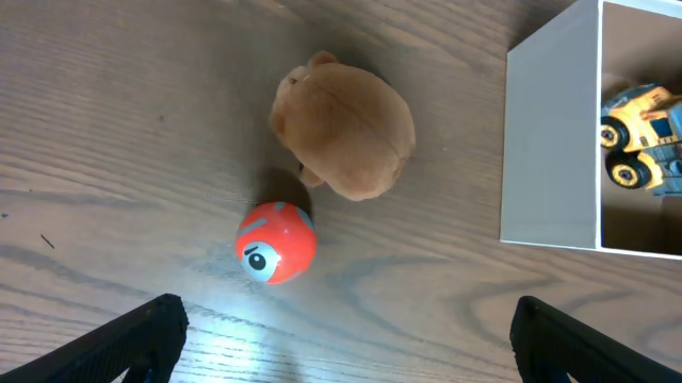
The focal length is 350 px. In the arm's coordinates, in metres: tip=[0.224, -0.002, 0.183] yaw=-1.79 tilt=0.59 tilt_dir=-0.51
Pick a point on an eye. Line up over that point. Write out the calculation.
Eye: at (258, 261)
Spot straight below the gripper: (301, 263)
Gap right in the picture: about -0.029 m
Gap up in the picture: about 0.002 m
Picture right, in the arm's axes = (cos(yaw), sin(yaw)) = (cos(-1.79), sin(-1.79)) = (-0.217, -0.976)
Picture up, in the arm's axes = (-sin(yaw), cos(yaw)) = (0.976, -0.217)
Move = gap right * picture right + gap up * picture up = -0.029 * (-0.217, -0.976) + 0.002 * (0.976, -0.217) = (0.008, 0.028) m
Target = tip + move = (0.224, -0.002) + (0.008, 0.028) = (0.232, 0.026) m
Distance to move = sqrt(0.008^2 + 0.028^2) = 0.029 m
Lined up already (within 0.02 m)? 0.029 >= 0.02, so no
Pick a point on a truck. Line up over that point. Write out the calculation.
Truck: at (640, 138)
Spot straight below the gripper: (301, 263)
Gap right in the picture: about 0.294 m
Gap up in the picture: about 0.105 m
Picture right, in the arm's axes = (cos(yaw), sin(yaw)) = (cos(-1.79), sin(-1.79)) = (-0.217, -0.976)
Picture up, in the arm's axes = (-sin(yaw), cos(yaw)) = (0.976, -0.217)
Move = gap right * picture right + gap up * picture up = 0.294 * (-0.217, -0.976) + 0.105 * (0.976, -0.217) = (0.039, -0.310) m
Target = tip + move = (0.224, -0.002) + (0.039, -0.310) = (0.263, -0.312) m
Distance to move = sqrt(0.039^2 + (-0.310)^2) = 0.312 m
Lined up already (within 0.02 m)? 0.312 >= 0.02, so no
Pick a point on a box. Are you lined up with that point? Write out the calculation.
Box: at (549, 138)
Spot straight below the gripper: (301, 263)
Gap right in the picture: about 0.191 m
Gap up in the picture: about 0.096 m
Picture right, in the arm's axes = (cos(yaw), sin(yaw)) = (cos(-1.79), sin(-1.79)) = (-0.217, -0.976)
Picture up, in the arm's axes = (-sin(yaw), cos(yaw)) = (0.976, -0.217)
Move = gap right * picture right + gap up * picture up = 0.191 * (-0.217, -0.976) + 0.096 * (0.976, -0.217) = (0.052, -0.207) m
Target = tip + move = (0.224, -0.002) + (0.052, -0.207) = (0.276, -0.209) m
Distance to move = sqrt(0.052^2 + (-0.207)^2) = 0.213 m
Lined up (within 0.02 m)? 0.213 >= 0.02, so no
